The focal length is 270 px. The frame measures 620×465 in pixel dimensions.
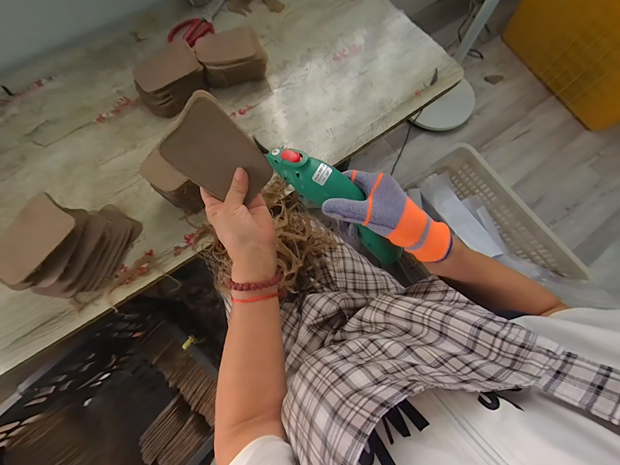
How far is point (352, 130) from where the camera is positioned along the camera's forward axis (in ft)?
1.82

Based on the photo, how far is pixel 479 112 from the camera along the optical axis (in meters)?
1.19

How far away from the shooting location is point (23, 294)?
0.46 metres

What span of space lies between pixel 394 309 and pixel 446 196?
712mm

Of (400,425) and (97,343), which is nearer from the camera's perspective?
(400,425)

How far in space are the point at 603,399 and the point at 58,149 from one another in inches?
32.90

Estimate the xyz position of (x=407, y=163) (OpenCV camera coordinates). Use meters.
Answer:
(0.422, -0.301, 1.153)

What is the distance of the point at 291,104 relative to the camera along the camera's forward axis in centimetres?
57.3

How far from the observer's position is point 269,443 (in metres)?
0.24

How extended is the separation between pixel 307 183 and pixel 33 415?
0.76 m

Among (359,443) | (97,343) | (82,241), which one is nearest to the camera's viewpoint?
(359,443)

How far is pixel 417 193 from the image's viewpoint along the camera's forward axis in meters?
0.91

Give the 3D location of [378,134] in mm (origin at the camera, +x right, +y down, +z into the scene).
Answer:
(142, -204, 553)

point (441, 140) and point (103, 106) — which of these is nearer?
point (103, 106)

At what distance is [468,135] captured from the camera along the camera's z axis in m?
1.17

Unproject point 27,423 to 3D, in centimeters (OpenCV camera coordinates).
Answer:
(-59.6, 40.3, 56.2)

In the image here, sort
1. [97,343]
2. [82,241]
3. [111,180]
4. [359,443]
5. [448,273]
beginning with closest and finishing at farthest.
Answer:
[359,443]
[448,273]
[82,241]
[111,180]
[97,343]

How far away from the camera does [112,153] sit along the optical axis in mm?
538

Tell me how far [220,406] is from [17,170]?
61.7 centimetres

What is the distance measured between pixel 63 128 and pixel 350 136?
0.60m

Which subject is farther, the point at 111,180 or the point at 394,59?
the point at 394,59

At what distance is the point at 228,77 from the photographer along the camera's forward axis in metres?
0.56

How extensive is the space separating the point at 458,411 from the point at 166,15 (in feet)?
3.04
